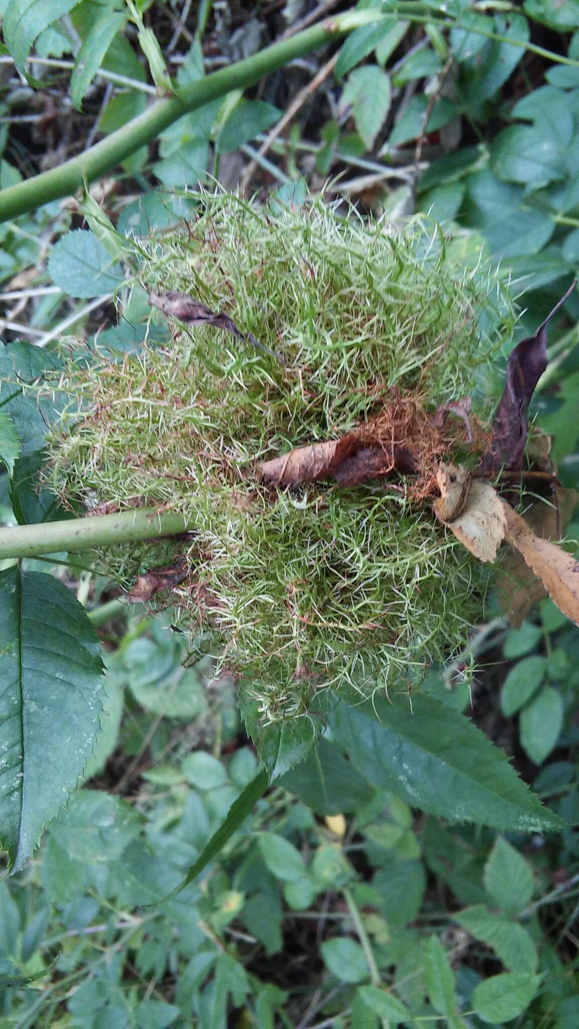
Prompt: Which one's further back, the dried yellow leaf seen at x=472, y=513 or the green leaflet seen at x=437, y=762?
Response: the green leaflet

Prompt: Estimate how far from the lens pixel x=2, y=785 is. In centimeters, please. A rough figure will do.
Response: about 11 cm

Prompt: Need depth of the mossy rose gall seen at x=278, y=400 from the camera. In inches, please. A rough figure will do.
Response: about 4 in

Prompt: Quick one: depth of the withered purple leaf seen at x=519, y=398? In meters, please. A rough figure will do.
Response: about 0.10 m

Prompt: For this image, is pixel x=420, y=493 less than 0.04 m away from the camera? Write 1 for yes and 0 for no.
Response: 0

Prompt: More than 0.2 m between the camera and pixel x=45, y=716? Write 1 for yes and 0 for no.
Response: 0

